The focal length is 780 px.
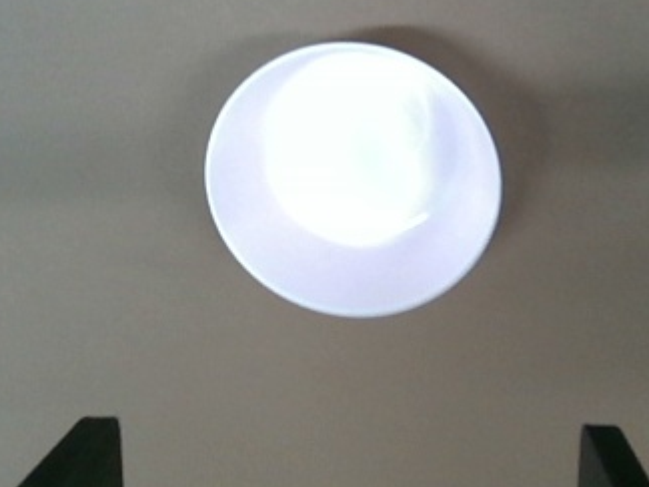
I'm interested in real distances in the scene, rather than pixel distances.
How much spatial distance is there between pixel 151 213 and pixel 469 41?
0.17 m

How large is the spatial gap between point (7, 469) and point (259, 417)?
15.2cm

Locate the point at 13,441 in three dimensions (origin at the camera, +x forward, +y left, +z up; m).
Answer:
(0.454, 0.169, -0.108)

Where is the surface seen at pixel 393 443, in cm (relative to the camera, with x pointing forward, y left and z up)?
(41.8, -3.7, -10.5)

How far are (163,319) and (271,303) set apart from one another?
0.186 ft

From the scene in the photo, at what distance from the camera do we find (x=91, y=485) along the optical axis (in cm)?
14.6

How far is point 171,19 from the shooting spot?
33.6cm

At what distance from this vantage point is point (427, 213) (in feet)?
1.15

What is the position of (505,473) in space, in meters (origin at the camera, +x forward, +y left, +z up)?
(0.416, -0.097, -0.122)

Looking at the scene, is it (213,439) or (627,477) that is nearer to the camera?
(627,477)

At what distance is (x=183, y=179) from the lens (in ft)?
1.21

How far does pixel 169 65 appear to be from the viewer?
0.35m

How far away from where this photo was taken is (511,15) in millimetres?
313

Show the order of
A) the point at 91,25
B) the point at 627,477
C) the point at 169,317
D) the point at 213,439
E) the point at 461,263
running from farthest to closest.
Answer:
the point at 213,439, the point at 169,317, the point at 91,25, the point at 461,263, the point at 627,477

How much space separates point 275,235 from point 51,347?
150mm

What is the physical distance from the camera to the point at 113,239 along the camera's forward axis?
38.9cm

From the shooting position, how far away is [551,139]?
0.33 meters

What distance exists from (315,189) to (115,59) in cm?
10.6

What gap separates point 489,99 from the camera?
33.1 cm

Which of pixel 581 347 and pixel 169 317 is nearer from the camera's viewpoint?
pixel 581 347

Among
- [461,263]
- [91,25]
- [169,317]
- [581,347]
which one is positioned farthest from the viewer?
[169,317]

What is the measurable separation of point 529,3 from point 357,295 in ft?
0.47
